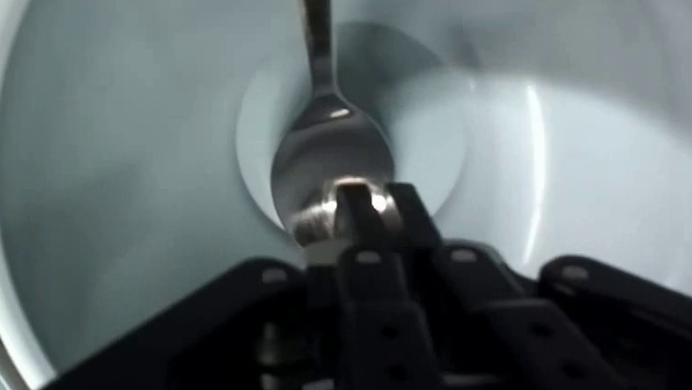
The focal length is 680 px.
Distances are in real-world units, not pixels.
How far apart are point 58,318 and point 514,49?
0.482ft

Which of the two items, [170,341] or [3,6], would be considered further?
[3,6]

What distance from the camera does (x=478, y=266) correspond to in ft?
0.43

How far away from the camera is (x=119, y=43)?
6.49 inches

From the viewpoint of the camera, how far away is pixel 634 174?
19.3 centimetres

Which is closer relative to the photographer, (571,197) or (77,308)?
(77,308)

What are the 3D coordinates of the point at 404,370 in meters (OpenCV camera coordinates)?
(0.008, 0.023, 0.093)

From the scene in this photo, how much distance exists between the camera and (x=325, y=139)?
0.20m

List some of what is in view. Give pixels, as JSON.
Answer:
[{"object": "spoon", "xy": [319, 33]}]

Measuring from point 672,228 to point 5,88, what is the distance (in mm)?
165

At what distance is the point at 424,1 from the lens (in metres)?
0.21

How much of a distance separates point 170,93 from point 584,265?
12.0cm

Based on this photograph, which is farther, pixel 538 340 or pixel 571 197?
pixel 571 197

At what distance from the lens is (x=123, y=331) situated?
0.574 feet

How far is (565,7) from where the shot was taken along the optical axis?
7.28 inches

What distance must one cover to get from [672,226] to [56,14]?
0.523 ft

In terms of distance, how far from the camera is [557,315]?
0.11 meters

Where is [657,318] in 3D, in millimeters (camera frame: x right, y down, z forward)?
(49, 20, 117)
